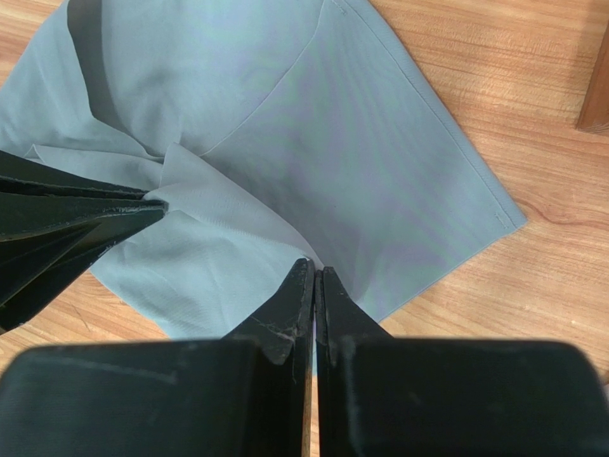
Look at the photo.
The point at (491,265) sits 171 millimetres from the camera.
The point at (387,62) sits 172 millimetres from the camera.
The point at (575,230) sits 159 millimetres from the camera.
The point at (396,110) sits 173 millimetres from the camera.
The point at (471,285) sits 174 millimetres from the camera.
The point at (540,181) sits 161 millimetres from the camera.
